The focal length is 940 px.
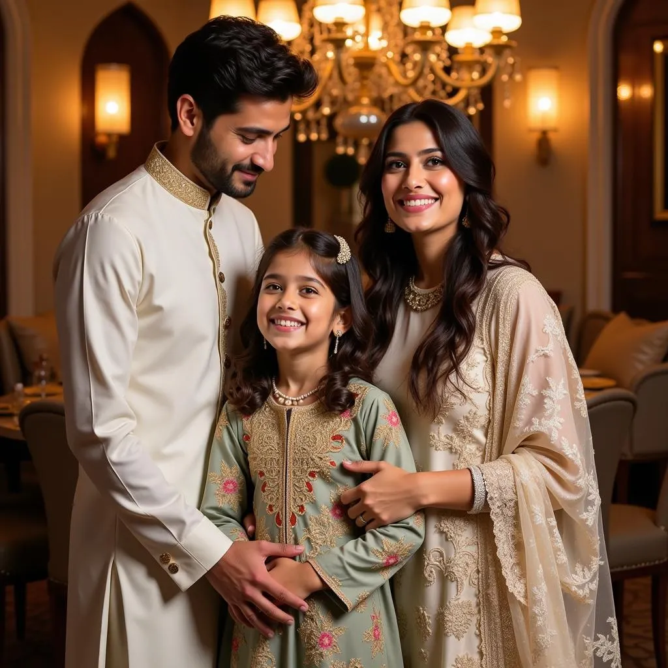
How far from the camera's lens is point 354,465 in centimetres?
178

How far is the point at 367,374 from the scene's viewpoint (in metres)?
1.93

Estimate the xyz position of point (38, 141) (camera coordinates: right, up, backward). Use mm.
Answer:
(-1844, 1200, -5855)

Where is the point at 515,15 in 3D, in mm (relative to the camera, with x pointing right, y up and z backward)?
(843, 1481, -4367)

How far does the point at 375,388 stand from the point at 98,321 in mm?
556

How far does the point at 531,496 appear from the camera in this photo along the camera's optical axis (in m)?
1.83

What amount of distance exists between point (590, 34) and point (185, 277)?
16.5 ft

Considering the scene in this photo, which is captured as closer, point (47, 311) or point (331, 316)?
point (331, 316)

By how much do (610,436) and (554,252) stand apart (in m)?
3.61

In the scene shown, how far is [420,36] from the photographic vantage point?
14.4ft

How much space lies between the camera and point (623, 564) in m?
3.28

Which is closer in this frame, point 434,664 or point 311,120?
point 434,664

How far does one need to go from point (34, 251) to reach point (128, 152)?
43.8 inches

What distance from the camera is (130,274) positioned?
1.72m

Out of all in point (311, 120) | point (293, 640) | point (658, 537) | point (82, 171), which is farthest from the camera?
point (82, 171)

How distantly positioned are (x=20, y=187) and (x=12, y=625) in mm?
2774

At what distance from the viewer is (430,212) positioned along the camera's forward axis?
1.92m

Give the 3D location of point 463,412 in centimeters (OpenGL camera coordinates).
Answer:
(26, -16, -188)

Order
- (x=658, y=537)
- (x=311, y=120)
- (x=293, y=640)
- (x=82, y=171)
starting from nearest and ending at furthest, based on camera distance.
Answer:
1. (x=293, y=640)
2. (x=658, y=537)
3. (x=311, y=120)
4. (x=82, y=171)

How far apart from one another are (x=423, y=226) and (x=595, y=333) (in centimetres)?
413

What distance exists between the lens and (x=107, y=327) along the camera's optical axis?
1.69m

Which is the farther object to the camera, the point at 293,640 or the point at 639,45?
the point at 639,45

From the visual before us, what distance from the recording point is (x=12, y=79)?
5.59 m
